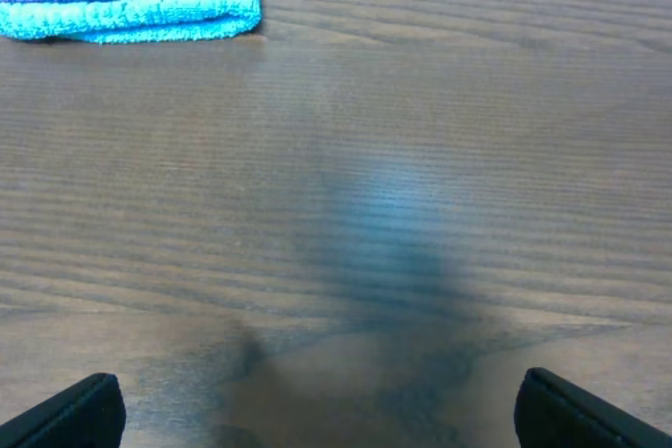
With respect to the fingers, the cloth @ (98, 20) is located on the left.
To aim directly at the cloth, the end effector must shift, in its own camera frame, up.
Moving straight along its axis, the tool tip reaches the level of the cloth after 21.1 centimetres.
